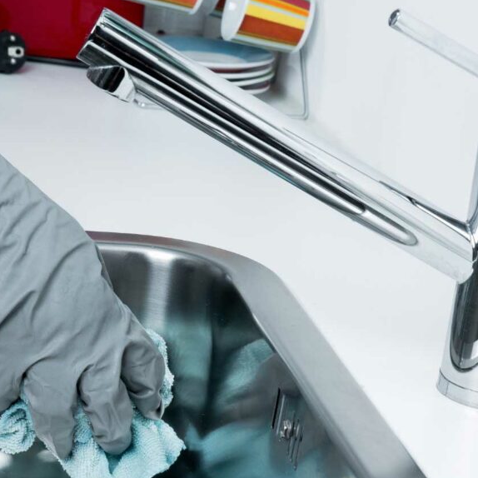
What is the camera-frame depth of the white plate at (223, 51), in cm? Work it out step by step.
Edge pixels: (158, 36), (274, 61)
Real span across the view ≈ 17.0 cm
Span in the image = sqrt((274 - 158)^2 + (61 - 36)^2) = 119 px
Focal length ≈ 1010 px
Depth = focal length * real span / span in the image = 1010 * 17.0 / 119 = 144.3 cm
